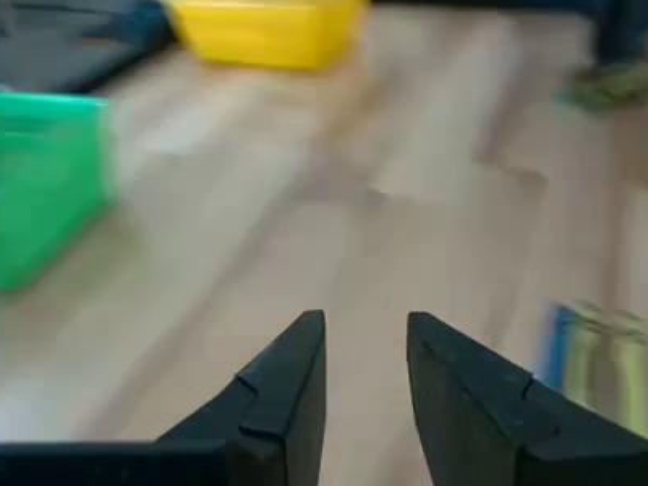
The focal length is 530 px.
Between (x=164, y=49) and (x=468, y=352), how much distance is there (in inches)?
19.58

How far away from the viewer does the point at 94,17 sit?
138.89 inches

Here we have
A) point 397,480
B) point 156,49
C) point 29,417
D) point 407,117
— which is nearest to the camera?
point 397,480

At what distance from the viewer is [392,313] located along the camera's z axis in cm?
22.6

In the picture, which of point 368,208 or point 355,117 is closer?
point 368,208

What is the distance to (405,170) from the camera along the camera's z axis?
31.1cm

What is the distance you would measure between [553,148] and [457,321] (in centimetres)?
15.4

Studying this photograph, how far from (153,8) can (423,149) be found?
34.2 cm

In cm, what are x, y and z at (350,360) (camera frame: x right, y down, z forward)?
(1.1, 4.7, 20.9)

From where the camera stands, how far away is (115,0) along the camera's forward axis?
148.63 inches

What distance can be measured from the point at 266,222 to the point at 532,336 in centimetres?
14.4

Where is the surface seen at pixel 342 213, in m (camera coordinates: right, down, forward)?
(0.010, -0.016, 0.284)

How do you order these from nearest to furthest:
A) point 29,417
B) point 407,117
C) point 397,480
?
point 397,480 → point 29,417 → point 407,117

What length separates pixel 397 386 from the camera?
0.649 ft

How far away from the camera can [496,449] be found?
2.58 inches

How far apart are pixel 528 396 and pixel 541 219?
215 mm

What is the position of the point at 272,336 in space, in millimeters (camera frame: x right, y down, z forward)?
(-22, 39, 223)

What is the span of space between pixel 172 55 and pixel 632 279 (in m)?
0.431

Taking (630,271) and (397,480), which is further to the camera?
(630,271)

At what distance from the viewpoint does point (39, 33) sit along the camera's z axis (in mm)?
3385

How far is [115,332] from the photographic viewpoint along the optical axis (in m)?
0.232

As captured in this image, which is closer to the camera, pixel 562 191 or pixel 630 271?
pixel 630 271

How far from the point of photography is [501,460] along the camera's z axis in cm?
6.4
